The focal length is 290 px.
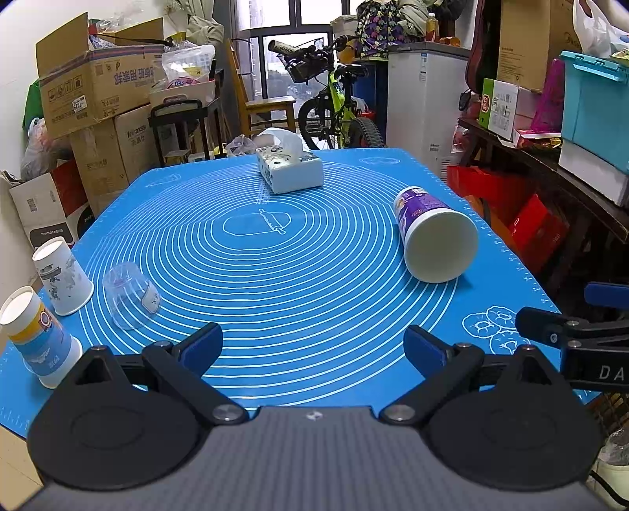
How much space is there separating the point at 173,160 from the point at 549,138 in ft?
4.134

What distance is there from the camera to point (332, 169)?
1.849 ft

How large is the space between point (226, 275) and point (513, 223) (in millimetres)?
991

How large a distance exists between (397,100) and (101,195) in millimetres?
1646

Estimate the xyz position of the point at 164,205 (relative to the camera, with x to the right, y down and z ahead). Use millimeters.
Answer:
(-273, -93, 476)

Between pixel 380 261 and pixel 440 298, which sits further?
pixel 380 261

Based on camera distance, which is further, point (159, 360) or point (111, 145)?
point (111, 145)

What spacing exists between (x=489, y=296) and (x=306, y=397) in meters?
0.213

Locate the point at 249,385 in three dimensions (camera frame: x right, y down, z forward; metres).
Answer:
(-0.050, 0.098, 0.208)

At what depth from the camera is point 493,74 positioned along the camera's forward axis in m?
0.890

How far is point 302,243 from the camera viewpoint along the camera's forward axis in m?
0.361

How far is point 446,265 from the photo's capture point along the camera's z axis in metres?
0.278

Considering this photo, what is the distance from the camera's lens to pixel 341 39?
1.226 metres

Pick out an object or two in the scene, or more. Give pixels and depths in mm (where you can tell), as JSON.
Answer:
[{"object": "blue mat", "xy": [275, 275], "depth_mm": 313}, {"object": "clear plastic cup", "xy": [132, 295]}, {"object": "tissue box", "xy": [289, 172], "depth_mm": 459}]

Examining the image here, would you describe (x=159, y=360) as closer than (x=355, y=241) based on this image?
Yes

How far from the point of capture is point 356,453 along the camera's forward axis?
0.047 meters

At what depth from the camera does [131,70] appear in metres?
0.666

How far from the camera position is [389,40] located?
1556 millimetres
